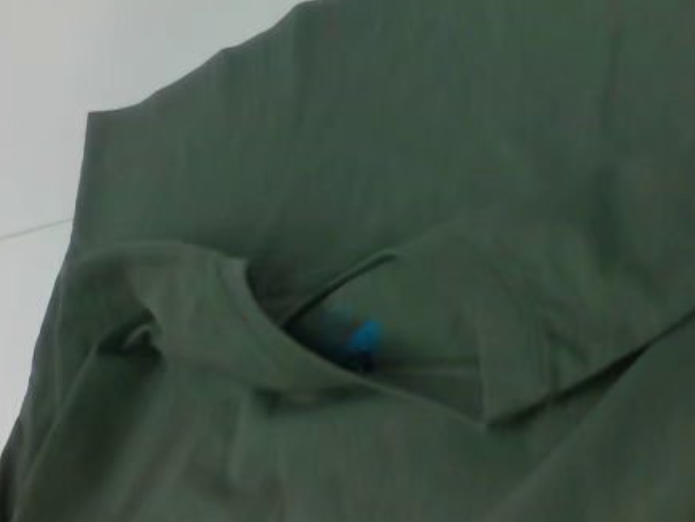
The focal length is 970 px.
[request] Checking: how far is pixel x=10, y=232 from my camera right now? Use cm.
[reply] 75.6 centimeters
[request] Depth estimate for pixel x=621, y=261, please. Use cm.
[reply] 36.2 centimeters
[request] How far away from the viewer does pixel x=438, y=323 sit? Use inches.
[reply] 16.2 inches
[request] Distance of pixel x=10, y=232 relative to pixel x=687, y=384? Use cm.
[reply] 57.3 centimeters
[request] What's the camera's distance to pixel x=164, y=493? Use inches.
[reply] 19.1 inches
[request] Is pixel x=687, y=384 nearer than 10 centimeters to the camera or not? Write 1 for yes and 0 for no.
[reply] 0
